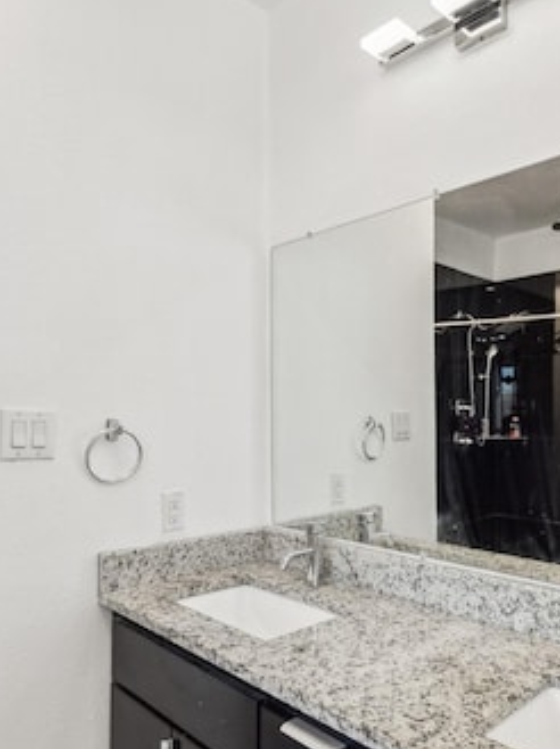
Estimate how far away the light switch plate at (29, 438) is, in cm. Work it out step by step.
Endpoints: (0, 435), (54, 435)
Actual size ≈ 13.4 cm
Size in pixels = 54 − 0 = 54 px
Focal length ≈ 630 px
Depth = focal length × actual size / size in pixels = 630 × 13.4 / 54 = 156.3 cm
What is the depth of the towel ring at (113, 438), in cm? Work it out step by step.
Endpoints: (133, 431), (94, 481)
Actual size ≈ 16.9 cm
Size in pixels = √((133 − 94)² + (481 − 431)²) = 63 px
Depth = focal length × actual size / size in pixels = 630 × 16.9 / 63 = 169.0 cm
